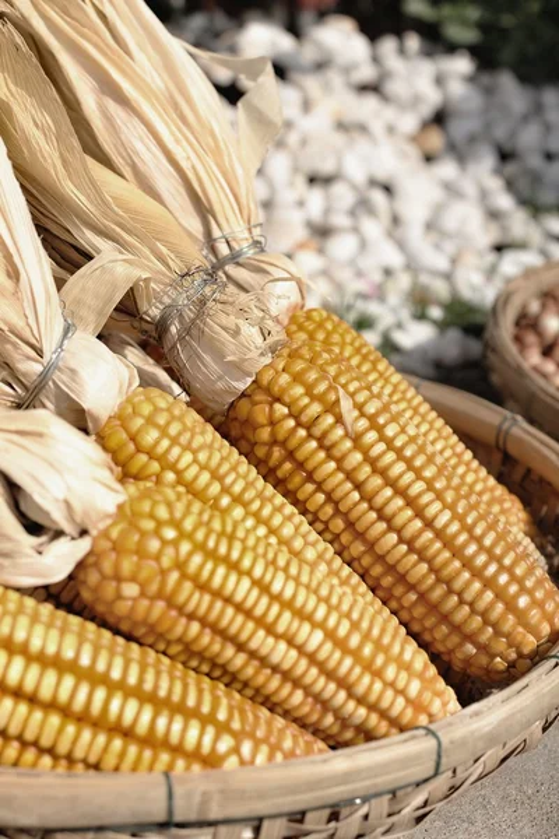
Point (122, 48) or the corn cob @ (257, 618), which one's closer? corn cob @ (257, 618)
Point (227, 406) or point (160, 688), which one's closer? point (160, 688)
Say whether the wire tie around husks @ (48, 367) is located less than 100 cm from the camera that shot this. Yes.
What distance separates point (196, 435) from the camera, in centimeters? 60
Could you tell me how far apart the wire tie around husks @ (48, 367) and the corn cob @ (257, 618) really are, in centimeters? 13
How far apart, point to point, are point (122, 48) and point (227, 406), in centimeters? 17
